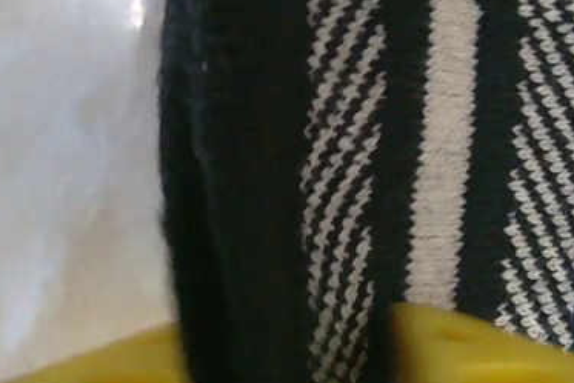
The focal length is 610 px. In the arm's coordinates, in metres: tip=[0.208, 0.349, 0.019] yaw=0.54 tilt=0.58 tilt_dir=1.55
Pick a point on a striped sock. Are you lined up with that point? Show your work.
Striped sock: pixel (519, 191)
Spot straight below the gripper: (322, 333)
Gap right in the picture ≈ 0.038 m
Gap up in the picture ≈ 0.020 m
Picture right, in the arm's axes = (cos(yaw), sin(yaw)) = (cos(0.54), sin(0.54)) = (0.858, 0.514)
Picture up, in the arm's axes = (-sin(yaw), cos(yaw)) = (-0.514, 0.858)
Move = gap right × picture right + gap up × picture up = 0.038 × (0.858, 0.514) + 0.020 × (-0.514, 0.858) = (0.022, 0.037) m
Target = tip + move = (0.208, 0.349) + (0.022, 0.037) = (0.230, 0.386) m
Distance to move = √(0.022² + 0.037²) = 0.043 m
Lined up (within 0.02 m)? 0.043 ≥ 0.02, so no
